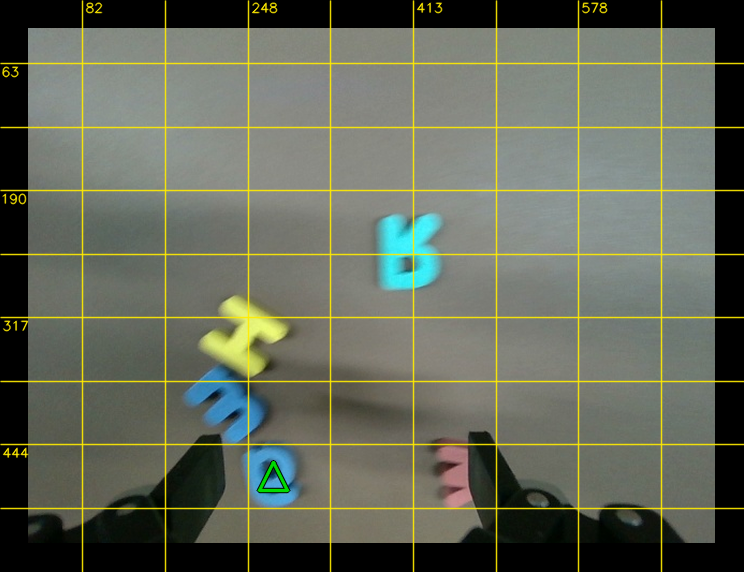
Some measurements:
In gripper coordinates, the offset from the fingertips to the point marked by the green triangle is 4.1 centimeters left, 4.4 centimeters down and 4.6 centimeters forward.
